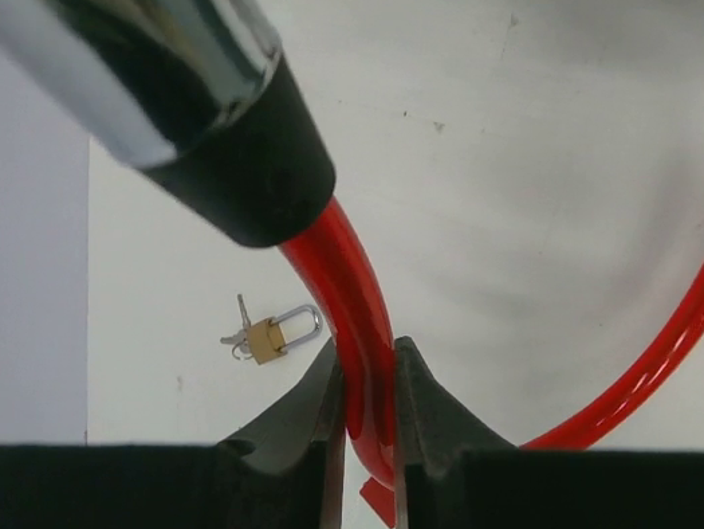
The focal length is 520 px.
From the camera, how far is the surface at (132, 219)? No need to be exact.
~0.53 metres
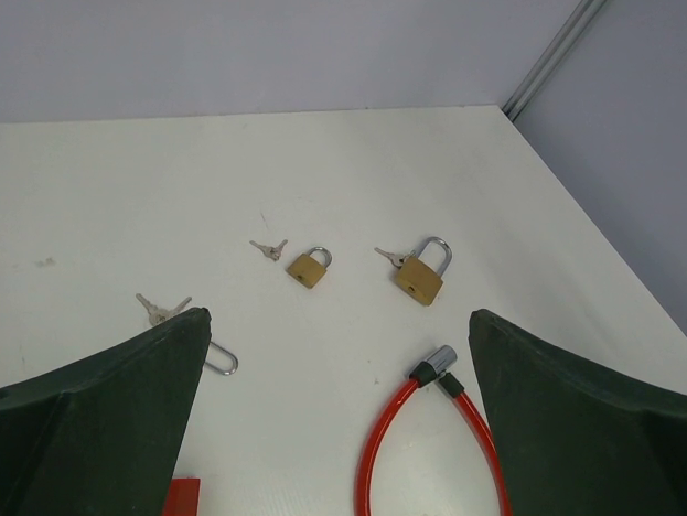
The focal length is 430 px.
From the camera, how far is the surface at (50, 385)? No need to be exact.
~0.08 metres
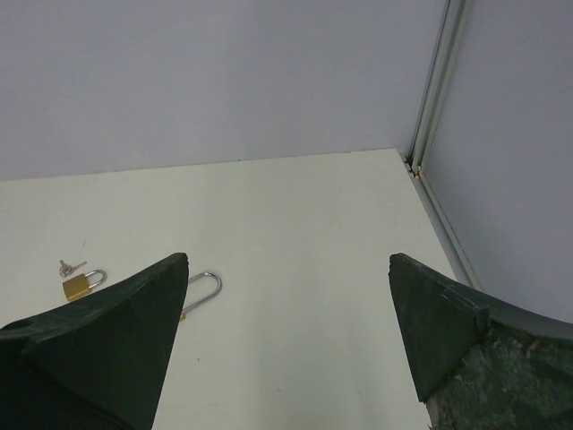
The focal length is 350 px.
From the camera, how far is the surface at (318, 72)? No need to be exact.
~0.59 metres
